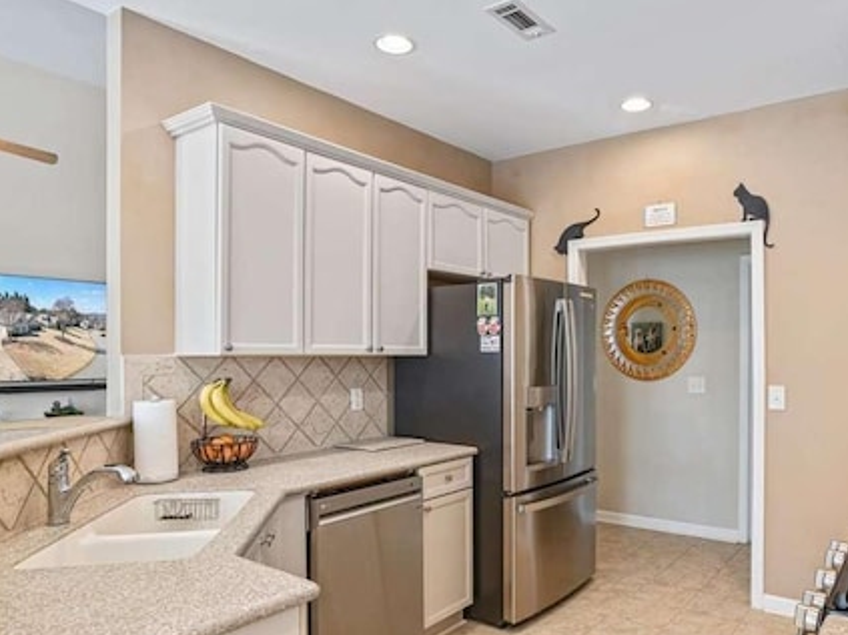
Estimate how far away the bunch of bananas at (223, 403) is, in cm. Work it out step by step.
Endpoints: (215, 379), (256, 432)
Real size ≈ 27.3 cm
Size in pixels = √((256 − 215)² + (432 − 379)²) = 67 px
Focal length ≈ 620 px
Depth = focal length × real size / size in pixels = 620 × 27.3 / 67 = 252.6 cm
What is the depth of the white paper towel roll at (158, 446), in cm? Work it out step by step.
Endpoints: (155, 398), (157, 483)
Real size ≈ 31.9 cm
Size in pixels = √((157 − 155)² + (483 − 398)²) = 85 px
Depth = focal length × real size / size in pixels = 620 × 31.9 / 85 = 232.7 cm
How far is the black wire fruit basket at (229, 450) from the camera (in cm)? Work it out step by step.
Endpoints: (190, 445), (258, 445)
Real size ≈ 27.7 cm
Size in pixels = 258 − 190 = 68 px
Depth = focal length × real size / size in pixels = 620 × 27.7 / 68 = 252.6 cm
